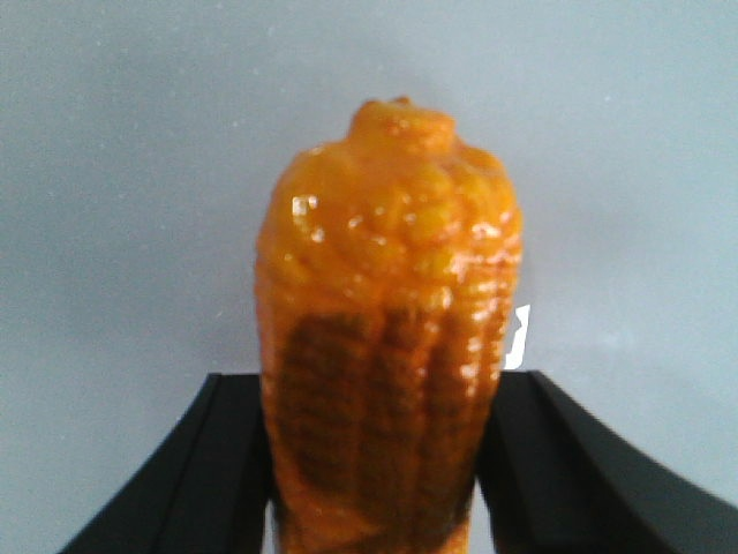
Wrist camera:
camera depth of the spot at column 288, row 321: 3 in.
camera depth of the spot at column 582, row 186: 5 in.
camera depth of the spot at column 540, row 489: 3 in.
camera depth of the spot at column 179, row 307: 5 in.
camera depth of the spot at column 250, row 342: 6 in.
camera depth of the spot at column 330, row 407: 3 in.
